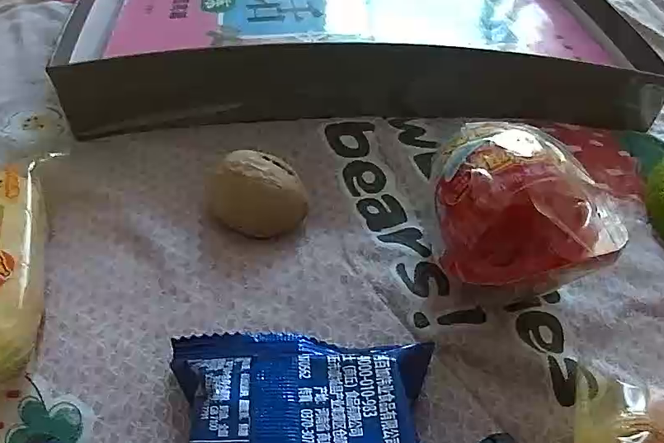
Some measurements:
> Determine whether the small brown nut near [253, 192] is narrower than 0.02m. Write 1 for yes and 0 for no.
0
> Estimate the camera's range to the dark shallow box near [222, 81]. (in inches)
7.6in.
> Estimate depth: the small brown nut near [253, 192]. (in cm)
16.5cm.
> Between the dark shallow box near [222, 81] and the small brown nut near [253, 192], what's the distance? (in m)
0.061m.
